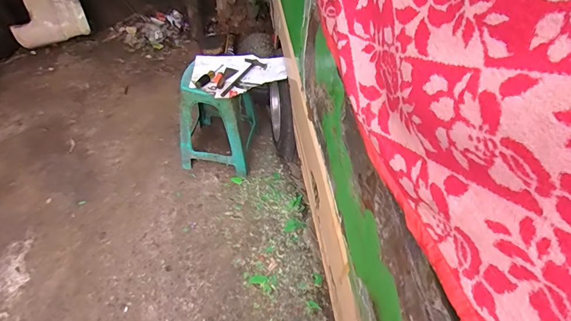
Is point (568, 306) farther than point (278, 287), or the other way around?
point (278, 287)

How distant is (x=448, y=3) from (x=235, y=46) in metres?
1.919

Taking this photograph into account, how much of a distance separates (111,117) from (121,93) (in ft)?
0.549

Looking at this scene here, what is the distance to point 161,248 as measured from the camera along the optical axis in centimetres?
148.2

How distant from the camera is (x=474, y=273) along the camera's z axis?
1.302ft

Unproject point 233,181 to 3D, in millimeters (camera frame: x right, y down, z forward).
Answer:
(-248, 101, 1689)

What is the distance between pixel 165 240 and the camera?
1.507 meters

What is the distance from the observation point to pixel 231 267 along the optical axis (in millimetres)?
1425

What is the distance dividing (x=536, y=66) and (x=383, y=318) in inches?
18.89

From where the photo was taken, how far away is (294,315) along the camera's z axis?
1.323 m

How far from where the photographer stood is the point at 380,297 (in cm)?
64.5

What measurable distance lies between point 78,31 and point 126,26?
330 mm

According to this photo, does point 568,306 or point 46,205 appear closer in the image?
point 568,306

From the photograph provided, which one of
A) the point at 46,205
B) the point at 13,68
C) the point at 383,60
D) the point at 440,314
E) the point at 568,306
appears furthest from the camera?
the point at 13,68

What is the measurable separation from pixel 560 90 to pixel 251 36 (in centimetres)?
204.4

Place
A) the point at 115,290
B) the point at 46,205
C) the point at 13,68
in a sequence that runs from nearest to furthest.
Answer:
the point at 115,290, the point at 46,205, the point at 13,68

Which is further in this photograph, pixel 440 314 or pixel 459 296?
pixel 440 314

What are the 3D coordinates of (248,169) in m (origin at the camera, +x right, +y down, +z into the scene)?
(-0.181, 0.044, 1.742)

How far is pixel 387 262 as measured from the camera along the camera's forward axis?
0.596 meters

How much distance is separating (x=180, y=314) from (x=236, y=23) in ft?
6.116

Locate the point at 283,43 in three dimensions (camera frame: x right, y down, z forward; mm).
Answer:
(-8, -466, 1420)

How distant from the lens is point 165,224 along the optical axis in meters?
1.553

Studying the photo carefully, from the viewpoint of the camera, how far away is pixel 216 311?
1323 millimetres
